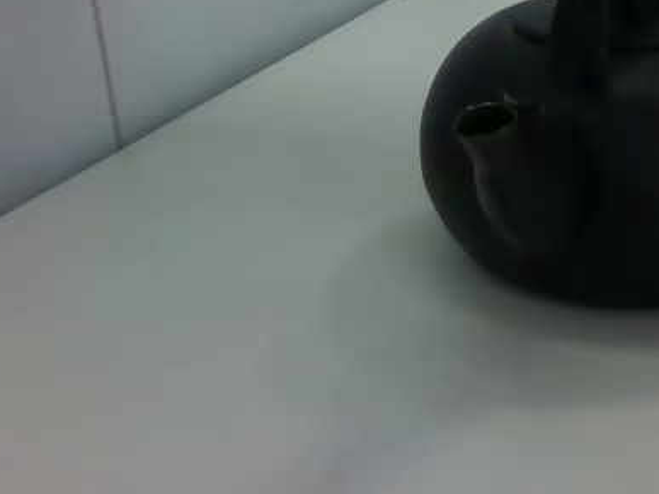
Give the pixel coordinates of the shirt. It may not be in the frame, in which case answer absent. absent
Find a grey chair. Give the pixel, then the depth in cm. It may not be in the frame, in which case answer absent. absent
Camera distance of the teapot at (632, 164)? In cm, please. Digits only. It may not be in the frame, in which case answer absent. 30.0
